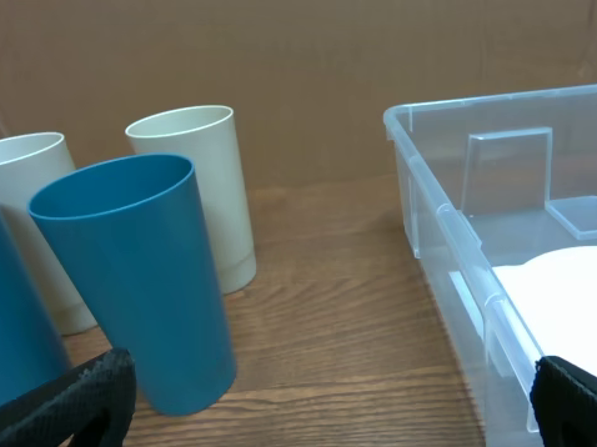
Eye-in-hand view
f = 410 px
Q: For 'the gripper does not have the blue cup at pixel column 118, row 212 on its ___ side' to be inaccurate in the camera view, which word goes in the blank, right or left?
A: left
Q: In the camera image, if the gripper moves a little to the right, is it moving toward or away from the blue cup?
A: away from
